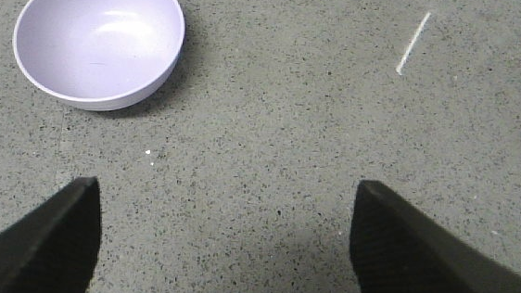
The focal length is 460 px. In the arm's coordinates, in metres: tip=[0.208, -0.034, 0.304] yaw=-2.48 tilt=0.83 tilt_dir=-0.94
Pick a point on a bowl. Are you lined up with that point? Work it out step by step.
Bowl: at (97, 38)
Going straight down, the gripper lands at: (209, 283)
Gap right in the picture ≈ -0.108 m
Gap up in the picture ≈ 0.205 m
Picture right, in the arm's axes = (cos(yaw), sin(yaw)) = (cos(-2.48), sin(-2.48)) = (-0.789, -0.614)
Picture up, in the arm's axes = (-sin(yaw), cos(yaw)) = (0.614, -0.789)
Move = gap right · picture right + gap up · picture up = -0.108 · (-0.789, -0.614) + 0.205 · (0.614, -0.789) = (0.211, -0.095) m
New position = tip + move = (0.208, -0.034) + (0.211, -0.095) = (0.419, -0.129) m
Length of the move = √(0.211² + (-0.095)²) = 0.231 m
Lined up (within 0.02 m)? 0.231 ≥ 0.02, so no
